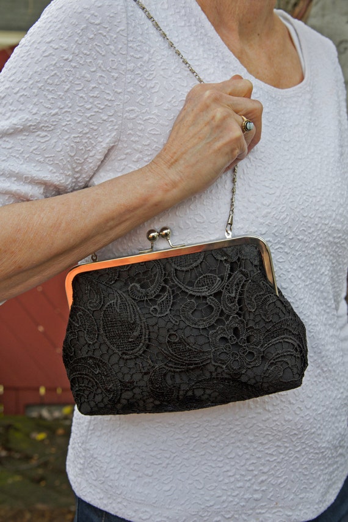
Question: distance the black lace handbag near (180, 329) and the surface at (233, 91)
Answer: 23.7 cm.

Question: How far would I have to move to get from the surface at (36, 274) to the surface at (325, 387) in a straight line?
Answer: 33.2 cm.

Question: I'd like the distance from the camera to the black lace handbag near (180, 329).
Answer: 79.7 cm.

Question: Where along the depth axis is the surface at (36, 274), counting from the camera?
Answer: 80.2 cm.

Question: If I'm looking through this camera, how far away is the surface at (233, 91)?
Answer: 83.3 cm.

